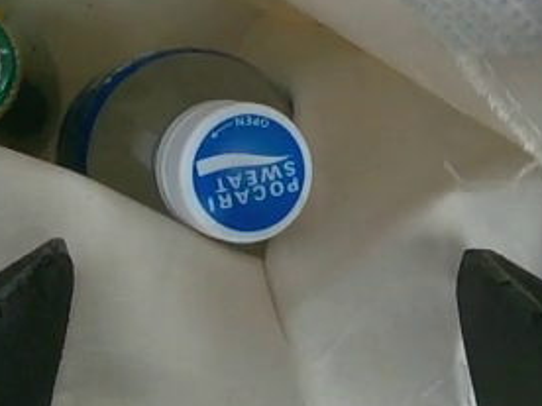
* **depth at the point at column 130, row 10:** 13.8 in.
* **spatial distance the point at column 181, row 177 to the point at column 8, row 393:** 2.2 in.
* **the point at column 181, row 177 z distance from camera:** 6.0 in.
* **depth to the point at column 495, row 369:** 4.9 in.
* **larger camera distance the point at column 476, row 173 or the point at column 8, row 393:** The point at column 476, row 173.
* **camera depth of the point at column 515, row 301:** 4.5 in.
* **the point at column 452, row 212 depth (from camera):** 6.2 in.
